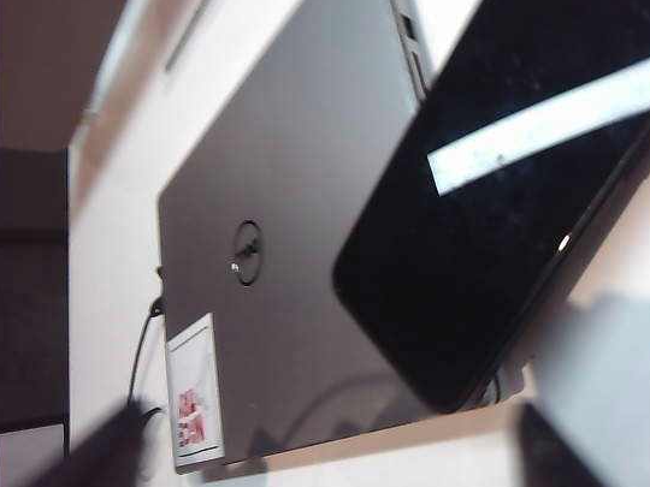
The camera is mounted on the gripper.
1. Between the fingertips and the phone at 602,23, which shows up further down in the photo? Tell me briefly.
In the photo, the fingertips appear further down.
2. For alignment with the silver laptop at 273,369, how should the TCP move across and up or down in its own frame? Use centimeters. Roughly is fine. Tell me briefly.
Shift 6 centimeters left and 15 centimeters down.
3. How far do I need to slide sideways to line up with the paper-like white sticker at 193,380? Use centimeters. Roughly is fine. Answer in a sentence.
Laterally, the paper-like white sticker at 193,380 lies away from the gripper tips by 13 centimeters left.
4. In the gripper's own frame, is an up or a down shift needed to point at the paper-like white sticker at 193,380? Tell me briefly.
Move the gripper down.
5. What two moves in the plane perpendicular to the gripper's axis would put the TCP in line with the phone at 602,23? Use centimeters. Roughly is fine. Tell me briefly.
Move 7 centimeters right and 4 centimeters up.
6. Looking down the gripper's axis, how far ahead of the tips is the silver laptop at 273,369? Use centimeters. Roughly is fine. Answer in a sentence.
In the pointing direction, the distance still to close between the jaws and the silver laptop at 273,369 is 15 centimeters.
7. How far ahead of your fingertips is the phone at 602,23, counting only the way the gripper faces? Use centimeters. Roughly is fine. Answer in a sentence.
Moving straight along its axis, the tool tip reaches the level of the phone at 602,23 after 11 centimeters.
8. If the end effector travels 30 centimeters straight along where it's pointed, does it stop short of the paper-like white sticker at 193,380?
No.
